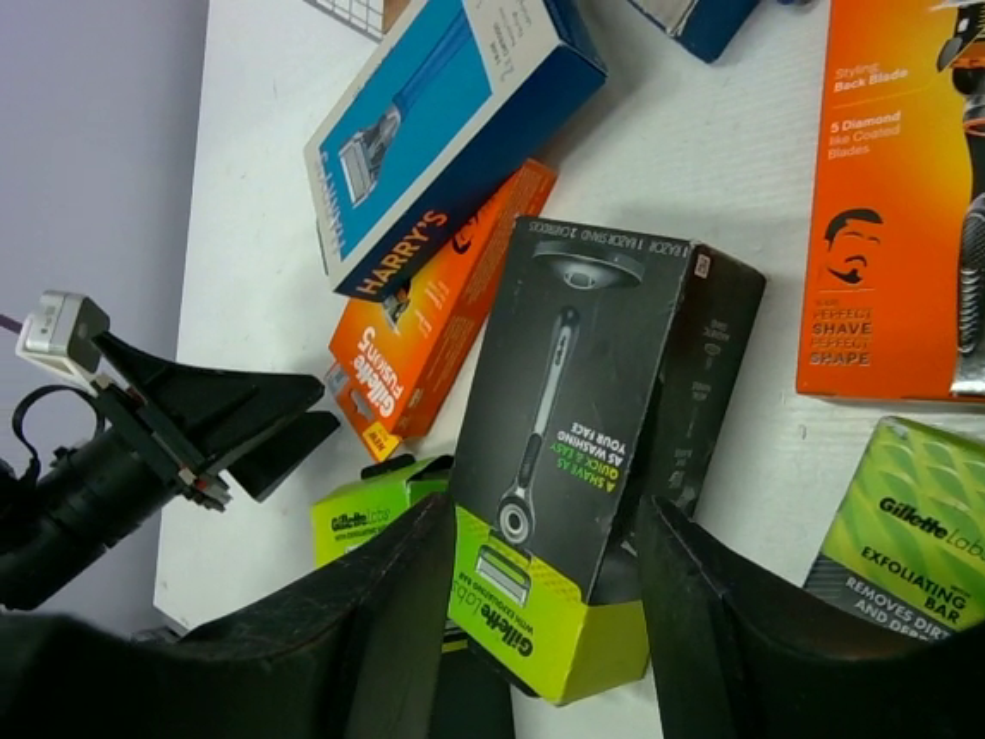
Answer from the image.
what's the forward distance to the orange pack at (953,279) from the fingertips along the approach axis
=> Approximately 0.078 m
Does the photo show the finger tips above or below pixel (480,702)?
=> Above
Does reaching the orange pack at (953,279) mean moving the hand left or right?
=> Right
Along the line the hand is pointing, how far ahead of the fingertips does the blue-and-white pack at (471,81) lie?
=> Approximately 0.243 m
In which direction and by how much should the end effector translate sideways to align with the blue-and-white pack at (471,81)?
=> 0.033 m to the left
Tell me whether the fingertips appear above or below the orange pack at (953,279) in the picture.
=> Below
